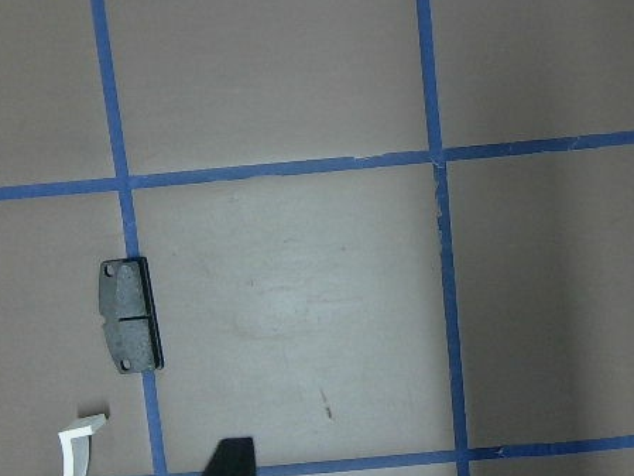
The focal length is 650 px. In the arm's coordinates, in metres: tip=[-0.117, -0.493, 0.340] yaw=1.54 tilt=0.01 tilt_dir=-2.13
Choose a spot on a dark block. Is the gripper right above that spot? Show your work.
Dark block: pixel (130, 317)
Spot straight below the gripper: (419, 241)
Offset right in the image: about -0.222 m
Offset up in the image: about -0.056 m
Image right, in the arm's axes = (cos(yaw), sin(yaw)) = (cos(1.54), sin(1.54)) = (0.031, 1.000)
Image up, in the arm's axes = (-sin(yaw), cos(yaw)) = (-1.000, 0.031)
Move = offset right * image right + offset up * image up = -0.222 * (0.031, 1.000) + (-0.056) * (-1.000, 0.031) = (0.049, -0.224) m
Goal = tip + move = (-0.117, -0.493) + (0.049, -0.224) = (-0.068, -0.717) m
Length of the move = sqrt(0.049^2 + (-0.224)^2) = 0.229 m
Lined up (within 0.02 m)? 0.229 >= 0.02, so no
